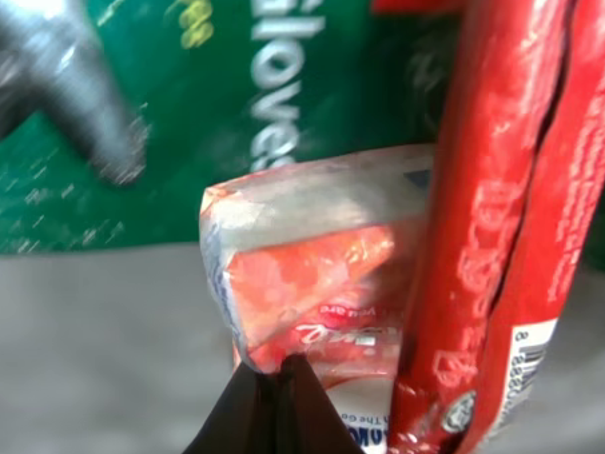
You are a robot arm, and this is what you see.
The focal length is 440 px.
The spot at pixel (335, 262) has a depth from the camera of 73 millimetres.
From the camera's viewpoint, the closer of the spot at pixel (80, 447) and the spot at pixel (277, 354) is the spot at pixel (277, 354).
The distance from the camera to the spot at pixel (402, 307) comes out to 81 millimetres.
